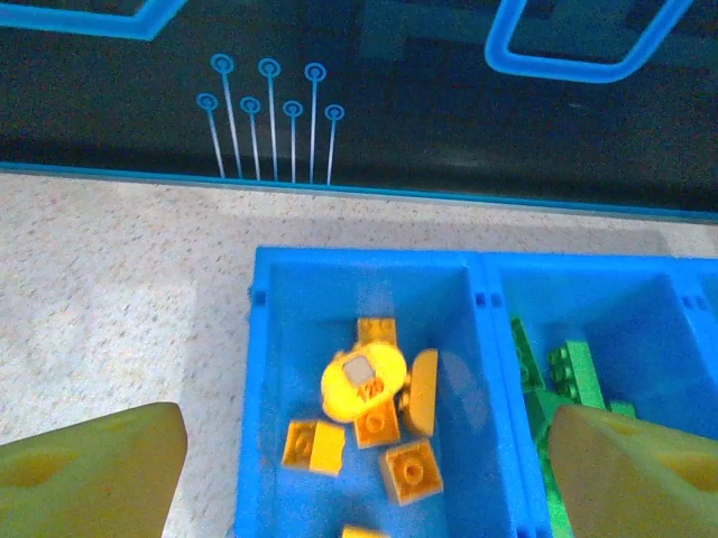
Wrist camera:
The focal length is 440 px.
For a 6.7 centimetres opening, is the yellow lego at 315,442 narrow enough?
Yes
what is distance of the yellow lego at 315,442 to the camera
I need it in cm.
~31 centimetres
